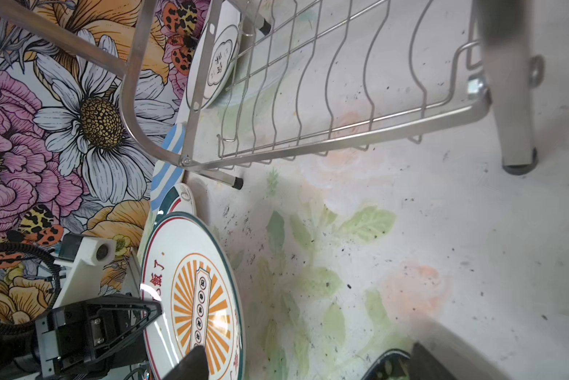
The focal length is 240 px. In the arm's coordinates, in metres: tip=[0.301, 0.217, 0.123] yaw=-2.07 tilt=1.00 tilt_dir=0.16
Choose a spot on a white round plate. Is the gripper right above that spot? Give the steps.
White round plate: at (187, 272)
Going straight down, the gripper lands at: (411, 326)
Gap right in the picture ≈ -0.210 m
Gap up in the picture ≈ 0.042 m
Picture right, in the arm's axes = (cos(yaw), sin(yaw)) = (cos(-2.07), sin(-2.07)) = (-0.479, -0.878)
Picture up, in the arm's axes = (-sin(yaw), cos(yaw)) = (0.878, -0.479)
Move = gap right × picture right + gap up × picture up = -0.210 × (-0.479, -0.878) + 0.042 × (0.878, -0.479) = (0.137, 0.164) m
New position = tip + move = (0.301, 0.217) + (0.137, 0.164) = (0.438, 0.381) m
Length of the move = √(0.137² + 0.164²) = 0.214 m
Lined up (within 0.02 m)? 0.214 ≥ 0.02, so no
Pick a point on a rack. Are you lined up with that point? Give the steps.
Rack: at (332, 39)
Going straight down, the gripper lands at: (411, 326)
Gap right in the picture ≈ -0.051 m
Gap up in the picture ≈ 0.272 m
Picture right, in the arm's axes = (cos(yaw), sin(yaw)) = (cos(-2.07), sin(-2.07)) = (-0.479, -0.878)
Picture up, in the arm's axes = (-sin(yaw), cos(yaw)) = (0.878, -0.479)
Move = gap right × picture right + gap up × picture up = -0.051 × (-0.479, -0.878) + 0.272 × (0.878, -0.479) = (0.263, -0.086) m
New position = tip + move = (0.301, 0.217) + (0.263, -0.086) = (0.564, 0.131) m
Length of the move = √(0.263² + (-0.086)²) = 0.277 m
Lined up (within 0.02 m)? 0.277 ≥ 0.02, so no
